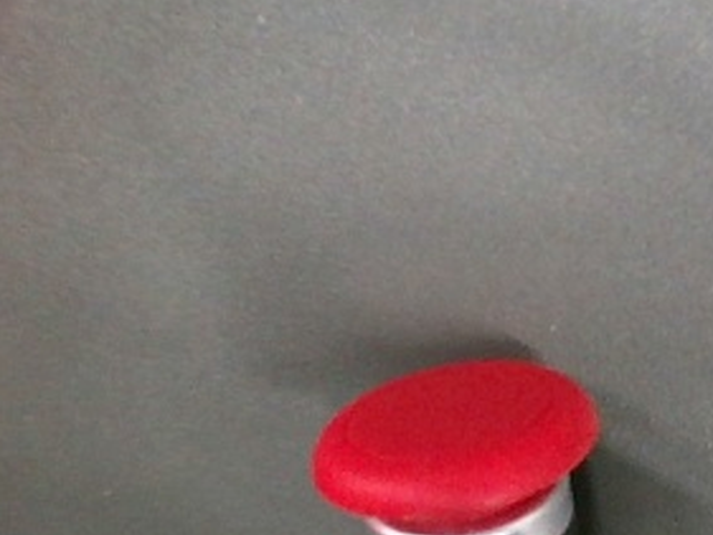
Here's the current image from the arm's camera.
**Question:** Distance of the red-capped button at <457, 442> from the lens in cm? Round it. Not visible? Then just say "NOT_FOUND".
**Answer:** 12

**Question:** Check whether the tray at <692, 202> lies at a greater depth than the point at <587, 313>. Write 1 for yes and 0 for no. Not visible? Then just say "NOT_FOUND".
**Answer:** NOT_FOUND

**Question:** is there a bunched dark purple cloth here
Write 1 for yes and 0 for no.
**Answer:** 0

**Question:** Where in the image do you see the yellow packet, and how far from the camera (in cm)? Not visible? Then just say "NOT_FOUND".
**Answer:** NOT_FOUND

**Question:** What's the 3D distance the point at <531, 145> to the point at <534, 290> in cm? Round it.
**Answer:** 2

